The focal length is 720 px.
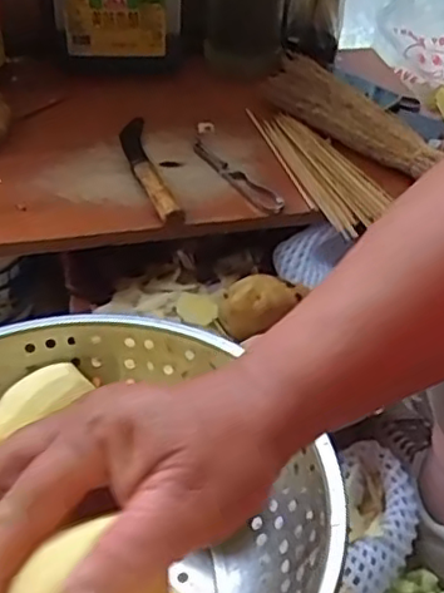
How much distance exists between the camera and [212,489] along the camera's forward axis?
0.27 m

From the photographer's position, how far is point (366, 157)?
2.729 feet

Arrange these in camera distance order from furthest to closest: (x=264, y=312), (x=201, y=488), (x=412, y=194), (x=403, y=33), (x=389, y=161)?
(x=403, y=33) > (x=389, y=161) > (x=264, y=312) > (x=412, y=194) > (x=201, y=488)

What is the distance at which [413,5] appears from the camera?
1.14 m

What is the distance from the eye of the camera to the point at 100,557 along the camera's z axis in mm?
245

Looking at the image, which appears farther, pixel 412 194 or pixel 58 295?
pixel 58 295

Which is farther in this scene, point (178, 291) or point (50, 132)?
point (50, 132)

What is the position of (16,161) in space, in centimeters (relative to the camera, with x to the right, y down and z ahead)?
(-22.8, -15.2, 79.9)

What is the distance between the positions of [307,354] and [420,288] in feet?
0.19

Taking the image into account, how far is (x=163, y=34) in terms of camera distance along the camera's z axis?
0.90 m

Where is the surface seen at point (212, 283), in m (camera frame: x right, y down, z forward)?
(-0.010, -0.014, 0.774)

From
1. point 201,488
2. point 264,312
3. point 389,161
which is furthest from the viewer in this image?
point 389,161

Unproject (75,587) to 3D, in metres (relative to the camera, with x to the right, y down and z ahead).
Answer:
(-0.047, 0.094, 0.242)

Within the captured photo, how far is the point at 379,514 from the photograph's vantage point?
0.70 metres

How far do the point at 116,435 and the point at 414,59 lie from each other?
1.02 meters

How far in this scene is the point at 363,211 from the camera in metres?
0.77

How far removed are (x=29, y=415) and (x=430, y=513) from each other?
41.5 cm

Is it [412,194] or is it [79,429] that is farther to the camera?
[412,194]

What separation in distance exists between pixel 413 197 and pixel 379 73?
79.2cm

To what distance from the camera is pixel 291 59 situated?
3.030 ft

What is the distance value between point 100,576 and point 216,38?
0.90m

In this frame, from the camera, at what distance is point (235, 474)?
0.28m

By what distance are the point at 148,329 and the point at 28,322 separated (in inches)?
3.59
